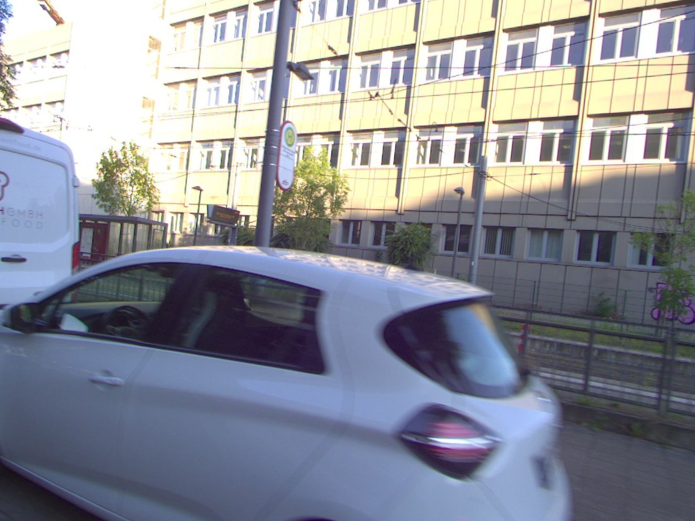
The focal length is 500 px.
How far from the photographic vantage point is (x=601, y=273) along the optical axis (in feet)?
77.4

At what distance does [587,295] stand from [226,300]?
24478 millimetres

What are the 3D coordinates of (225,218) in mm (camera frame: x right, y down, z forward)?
(-5492, -1808, 22179)

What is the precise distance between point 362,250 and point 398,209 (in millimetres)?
3172

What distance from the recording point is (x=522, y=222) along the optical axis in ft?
83.6

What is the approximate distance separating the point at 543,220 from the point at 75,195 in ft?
76.9

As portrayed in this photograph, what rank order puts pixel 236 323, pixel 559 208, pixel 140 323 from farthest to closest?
pixel 559 208 > pixel 140 323 > pixel 236 323

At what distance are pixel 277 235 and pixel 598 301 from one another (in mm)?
17012

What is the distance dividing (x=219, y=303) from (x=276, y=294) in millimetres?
417

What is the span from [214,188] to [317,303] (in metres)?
36.0

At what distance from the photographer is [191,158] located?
37424 millimetres

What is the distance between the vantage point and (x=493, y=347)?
253 centimetres

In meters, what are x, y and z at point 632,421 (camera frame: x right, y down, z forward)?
(3.02, 1.65, 5.36)

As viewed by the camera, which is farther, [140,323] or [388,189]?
[388,189]

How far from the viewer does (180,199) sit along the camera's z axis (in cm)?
3778

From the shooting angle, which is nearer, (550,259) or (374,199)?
(550,259)

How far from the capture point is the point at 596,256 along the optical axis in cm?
2398

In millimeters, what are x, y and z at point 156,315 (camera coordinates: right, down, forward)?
(-915, 253, 2322)

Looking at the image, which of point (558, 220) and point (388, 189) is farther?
point (388, 189)

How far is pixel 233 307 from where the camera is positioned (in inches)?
88.8

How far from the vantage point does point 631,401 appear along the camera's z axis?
5.51 metres

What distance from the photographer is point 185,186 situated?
37812mm

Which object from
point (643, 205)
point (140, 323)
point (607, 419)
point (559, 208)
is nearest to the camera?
point (140, 323)
